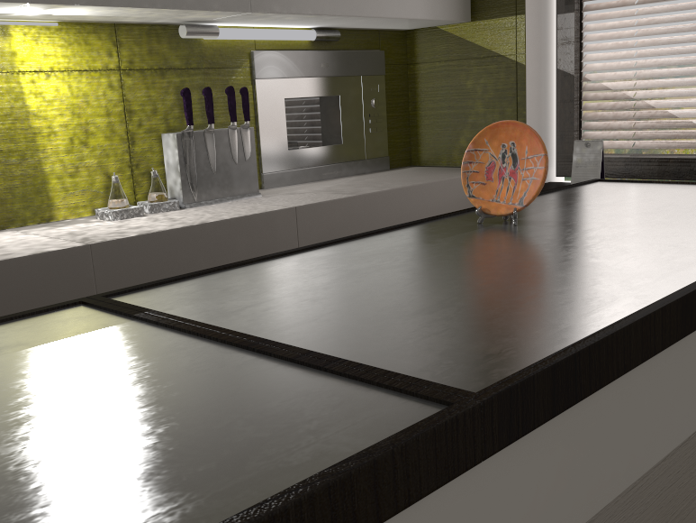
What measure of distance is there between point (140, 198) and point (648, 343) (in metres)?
1.88

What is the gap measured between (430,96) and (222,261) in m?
1.45

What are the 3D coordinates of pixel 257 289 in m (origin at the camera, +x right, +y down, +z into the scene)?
(-0.12, 0.04, 1.11)

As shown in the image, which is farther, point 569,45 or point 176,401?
point 569,45

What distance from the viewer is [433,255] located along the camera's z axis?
127 centimetres

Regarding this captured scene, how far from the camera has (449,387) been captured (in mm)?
688

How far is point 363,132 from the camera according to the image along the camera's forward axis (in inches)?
123

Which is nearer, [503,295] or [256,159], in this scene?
[503,295]

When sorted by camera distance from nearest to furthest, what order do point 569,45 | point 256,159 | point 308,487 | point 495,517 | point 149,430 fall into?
point 308,487
point 149,430
point 495,517
point 256,159
point 569,45

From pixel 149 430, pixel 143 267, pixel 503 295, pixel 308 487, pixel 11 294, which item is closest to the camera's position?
pixel 308 487

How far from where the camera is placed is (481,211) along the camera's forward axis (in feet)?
5.06

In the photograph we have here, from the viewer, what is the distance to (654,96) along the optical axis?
2.80 meters

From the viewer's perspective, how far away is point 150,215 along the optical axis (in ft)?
7.50

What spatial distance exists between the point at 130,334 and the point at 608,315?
1.79 feet

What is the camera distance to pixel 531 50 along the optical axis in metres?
2.93

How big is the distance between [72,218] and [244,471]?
75.4 inches

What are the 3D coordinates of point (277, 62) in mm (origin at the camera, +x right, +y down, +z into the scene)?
(-243, -686, 2781)

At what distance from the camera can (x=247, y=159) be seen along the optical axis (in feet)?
8.38

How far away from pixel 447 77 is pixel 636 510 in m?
2.10

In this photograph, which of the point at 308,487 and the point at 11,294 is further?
the point at 11,294

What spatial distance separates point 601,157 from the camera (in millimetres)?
2787

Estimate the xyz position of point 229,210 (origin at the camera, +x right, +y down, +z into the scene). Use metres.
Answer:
(-0.34, -0.15, 2.30)

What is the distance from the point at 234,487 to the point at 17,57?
1941 millimetres
